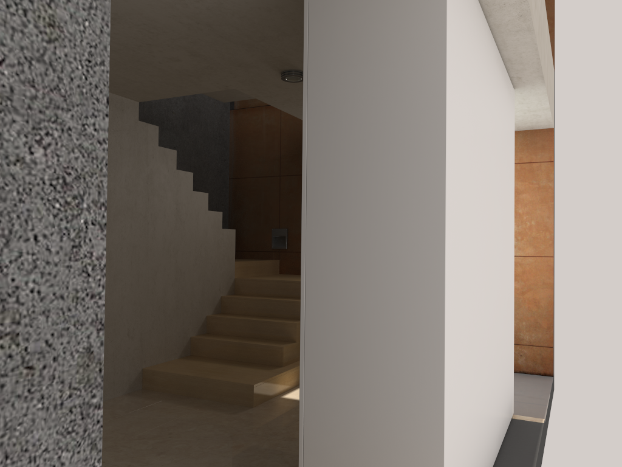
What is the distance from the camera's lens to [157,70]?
12.5 feet

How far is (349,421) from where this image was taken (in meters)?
2.14

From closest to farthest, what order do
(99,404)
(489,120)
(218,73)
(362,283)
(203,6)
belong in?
(99,404) < (362,283) < (203,6) < (489,120) < (218,73)

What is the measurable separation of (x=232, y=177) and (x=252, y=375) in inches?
133

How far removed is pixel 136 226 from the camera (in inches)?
184

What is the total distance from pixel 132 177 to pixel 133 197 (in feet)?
0.56

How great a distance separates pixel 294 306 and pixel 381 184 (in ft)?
11.2

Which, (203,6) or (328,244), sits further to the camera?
(203,6)

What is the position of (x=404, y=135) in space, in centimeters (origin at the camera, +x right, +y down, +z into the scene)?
(36, -37, 207)

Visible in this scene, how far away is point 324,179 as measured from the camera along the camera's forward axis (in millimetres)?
2215

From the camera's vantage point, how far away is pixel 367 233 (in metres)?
2.13

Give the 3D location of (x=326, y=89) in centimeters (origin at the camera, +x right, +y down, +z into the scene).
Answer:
(6, -59, 222)

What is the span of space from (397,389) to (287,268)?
15.8 feet

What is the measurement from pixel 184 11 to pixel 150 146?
7.06ft

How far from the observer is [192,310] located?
17.5ft

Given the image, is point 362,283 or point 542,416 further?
point 542,416

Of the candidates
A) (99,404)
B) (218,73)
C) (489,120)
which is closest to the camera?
(99,404)

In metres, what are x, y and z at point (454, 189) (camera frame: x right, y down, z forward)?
(0.57, -0.17, 2.13)

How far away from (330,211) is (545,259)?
13.3ft

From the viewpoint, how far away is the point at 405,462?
204 cm

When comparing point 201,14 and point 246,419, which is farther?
point 246,419

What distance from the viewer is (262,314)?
5.53 meters

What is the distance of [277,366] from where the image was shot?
15.9 ft
